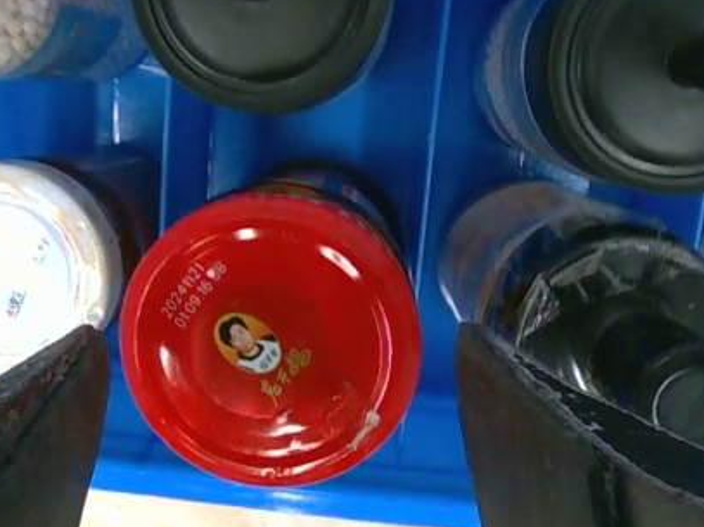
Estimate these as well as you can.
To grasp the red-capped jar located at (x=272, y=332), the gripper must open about 6 centimetres.
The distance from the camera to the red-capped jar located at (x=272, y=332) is 16 centimetres.
